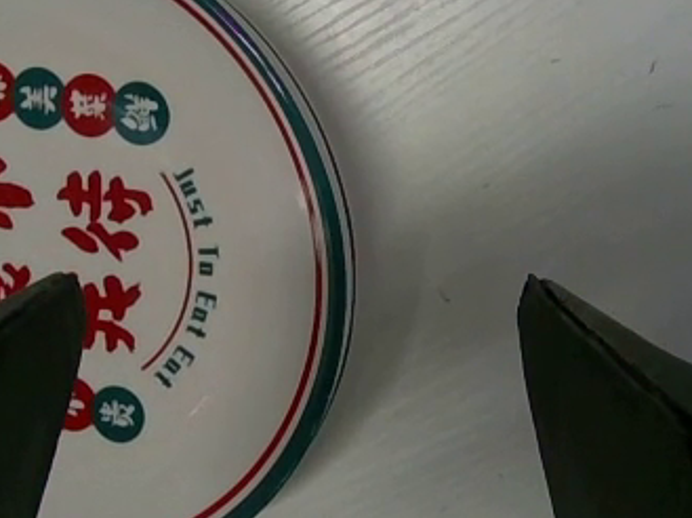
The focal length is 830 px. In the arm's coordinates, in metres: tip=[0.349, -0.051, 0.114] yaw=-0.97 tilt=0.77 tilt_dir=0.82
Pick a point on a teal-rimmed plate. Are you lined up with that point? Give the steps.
Teal-rimmed plate: at (30, 245)
Going straight down, the gripper lands at: (386, 215)
Gap right in the image: about -0.108 m
Gap up in the image: about -0.011 m
Image right, in the arm's axes = (cos(yaw), sin(yaw)) = (cos(-0.97), sin(-0.97)) = (0.565, -0.825)
Image up, in the arm's axes = (-sin(yaw), cos(yaw)) = (0.825, 0.565)
Move = gap right * image right + gap up * image up = -0.108 * (0.565, -0.825) + (-0.011) * (0.825, 0.565) = (-0.070, 0.083) m
New position = tip + move = (0.349, -0.051) + (-0.070, 0.083) = (0.279, 0.032) m
Length of the move = sqrt((-0.070)^2 + 0.083^2) = 0.109 m
Lined up (within 0.02 m)? 0.109 >= 0.02, so no
